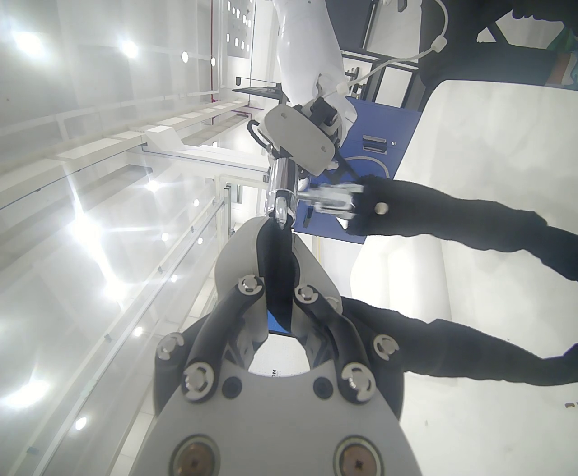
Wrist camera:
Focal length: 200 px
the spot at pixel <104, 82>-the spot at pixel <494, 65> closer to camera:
The spot at pixel <494, 65>
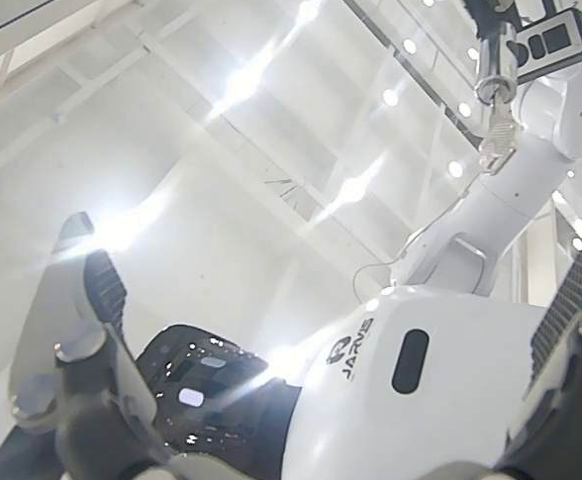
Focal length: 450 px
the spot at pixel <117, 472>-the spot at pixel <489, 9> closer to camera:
The spot at pixel <117, 472>
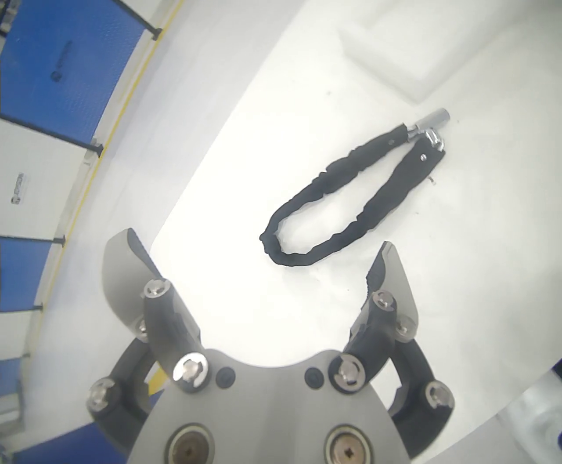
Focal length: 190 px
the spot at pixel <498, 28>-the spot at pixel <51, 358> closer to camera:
The spot at pixel <498, 28>
